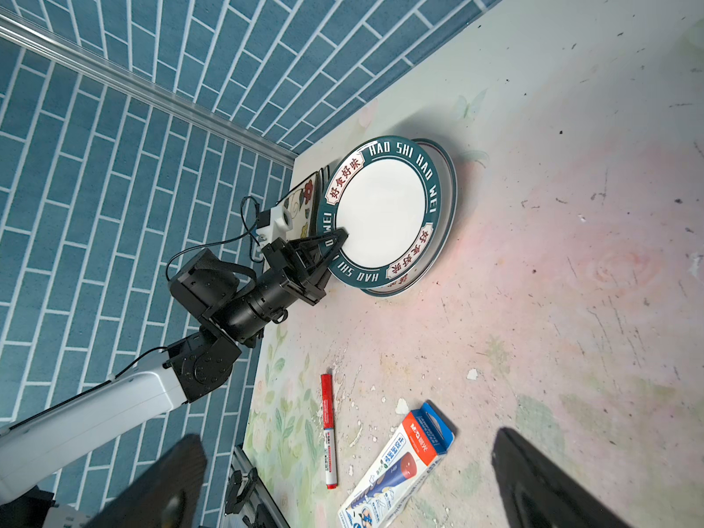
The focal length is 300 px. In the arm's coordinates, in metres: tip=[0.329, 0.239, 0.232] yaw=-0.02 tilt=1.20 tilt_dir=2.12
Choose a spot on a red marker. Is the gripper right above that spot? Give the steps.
Red marker: at (326, 376)
Spot straight below the gripper: (591, 432)
Offset right in the image ~ -0.327 m
Offset up in the image ~ 0.071 m
Image right, in the arm's axes = (cos(yaw), sin(yaw)) = (cos(-0.02), sin(-0.02)) = (1.000, -0.020)
Image up, in the arm's axes = (-sin(yaw), cos(yaw)) = (0.020, 1.000)
Move = offset right * image right + offset up * image up = -0.327 * (1.000, -0.020) + 0.071 * (0.020, 1.000) = (-0.326, 0.078) m
New position = tip + move = (0.329, 0.239) + (-0.326, 0.078) = (0.003, 0.317) m
Length of the move = sqrt((-0.326)**2 + 0.078**2) = 0.335 m
Lined up (within 0.02 m)? 0.335 >= 0.02, so no
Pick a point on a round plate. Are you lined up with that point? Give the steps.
Round plate: at (379, 200)
Spot straight below the gripper: (591, 432)
Offset right in the image ~ -0.130 m
Offset up in the image ~ 0.247 m
Image right, in the arm's axes = (cos(yaw), sin(yaw)) = (cos(-0.02), sin(-0.02)) = (1.000, -0.020)
Image up, in the arm's axes = (-sin(yaw), cos(yaw)) = (0.020, 1.000)
Move = offset right * image right + offset up * image up = -0.130 * (1.000, -0.020) + 0.247 * (0.020, 1.000) = (-0.125, 0.250) m
New position = tip + move = (0.329, 0.239) + (-0.125, 0.250) = (0.204, 0.489) m
Length of the move = sqrt((-0.125)**2 + 0.250**2) = 0.280 m
Lined up (within 0.02 m)? 0.280 >= 0.02, so no
